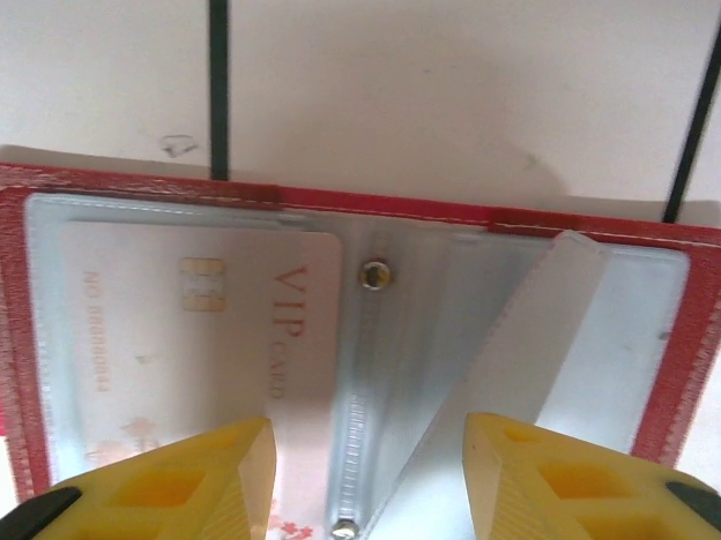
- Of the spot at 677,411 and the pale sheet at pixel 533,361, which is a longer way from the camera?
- The spot at 677,411
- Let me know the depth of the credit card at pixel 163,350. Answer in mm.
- Around 94 mm
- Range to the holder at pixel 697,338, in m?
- Around 0.104 m
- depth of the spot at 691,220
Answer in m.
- Around 0.104 m
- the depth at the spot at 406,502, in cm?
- Around 9.4 cm
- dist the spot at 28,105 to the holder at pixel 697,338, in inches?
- Around 5.8 in
